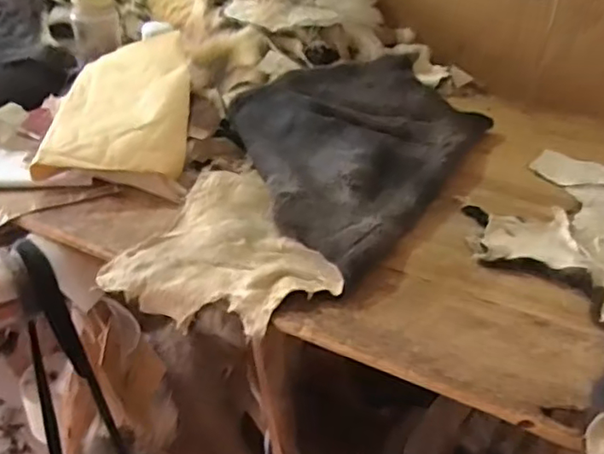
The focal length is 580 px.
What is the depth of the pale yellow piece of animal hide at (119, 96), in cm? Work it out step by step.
Endpoints: (31, 161), (185, 160)
Real span ≈ 23.3 cm
Span in the image = sqrt((185 - 31)^2 + (161 - 160)^2) = 154 px
Distance from the camera = focal length * real span / span in the image = 580 * 23.3 / 154 = 87.8 cm
